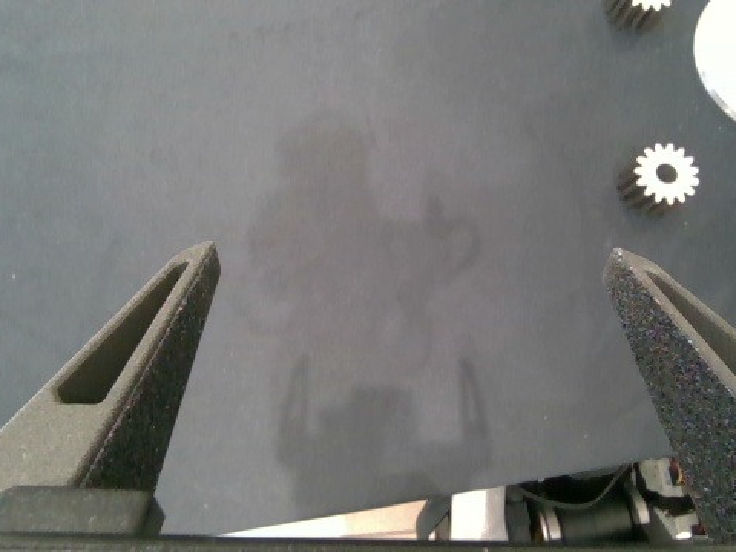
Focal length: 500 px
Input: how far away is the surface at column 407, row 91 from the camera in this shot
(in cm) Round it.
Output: 36 cm
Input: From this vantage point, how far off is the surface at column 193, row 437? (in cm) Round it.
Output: 32 cm
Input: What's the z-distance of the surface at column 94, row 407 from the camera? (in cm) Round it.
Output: 8 cm
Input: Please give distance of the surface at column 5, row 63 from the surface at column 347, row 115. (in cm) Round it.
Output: 26 cm
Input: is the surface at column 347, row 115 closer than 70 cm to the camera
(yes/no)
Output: yes
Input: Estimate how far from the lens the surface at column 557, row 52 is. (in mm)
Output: 366 mm
